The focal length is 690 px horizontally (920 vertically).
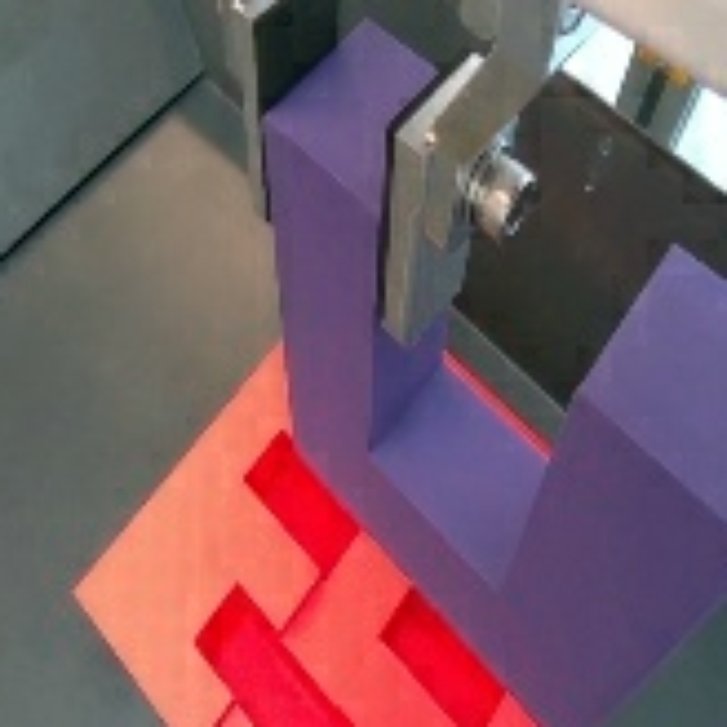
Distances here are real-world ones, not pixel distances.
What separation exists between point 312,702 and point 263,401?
0.13 metres

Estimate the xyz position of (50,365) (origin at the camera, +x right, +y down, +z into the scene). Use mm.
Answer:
(-222, 1, 475)

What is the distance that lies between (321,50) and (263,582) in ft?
0.89

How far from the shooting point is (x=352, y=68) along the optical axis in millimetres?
142

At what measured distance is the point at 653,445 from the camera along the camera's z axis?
10.7 cm

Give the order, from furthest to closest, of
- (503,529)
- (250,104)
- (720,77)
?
(503,529)
(250,104)
(720,77)

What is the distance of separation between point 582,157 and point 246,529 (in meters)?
0.25

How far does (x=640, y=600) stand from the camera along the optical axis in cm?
12.7

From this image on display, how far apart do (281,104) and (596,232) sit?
0.33 meters

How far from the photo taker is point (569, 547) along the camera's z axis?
134mm

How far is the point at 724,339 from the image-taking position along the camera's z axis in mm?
115

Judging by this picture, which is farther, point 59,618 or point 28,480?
point 28,480

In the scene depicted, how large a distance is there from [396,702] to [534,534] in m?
0.24

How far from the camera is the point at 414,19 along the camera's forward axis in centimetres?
42.9

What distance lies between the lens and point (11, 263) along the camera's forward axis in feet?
1.66

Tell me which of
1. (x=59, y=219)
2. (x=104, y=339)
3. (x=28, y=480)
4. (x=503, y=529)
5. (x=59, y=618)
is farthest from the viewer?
(x=59, y=219)

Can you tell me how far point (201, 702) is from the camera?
344 millimetres

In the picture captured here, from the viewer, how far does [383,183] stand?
128 mm

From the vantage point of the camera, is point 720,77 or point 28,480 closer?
point 720,77

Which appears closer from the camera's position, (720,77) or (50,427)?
(720,77)

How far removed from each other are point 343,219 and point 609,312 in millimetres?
344

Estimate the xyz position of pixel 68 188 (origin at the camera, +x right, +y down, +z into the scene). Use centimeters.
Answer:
(-23.2, -10.4, 53.0)

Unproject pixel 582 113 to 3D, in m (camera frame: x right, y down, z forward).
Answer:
(0.120, -0.104, 0.392)
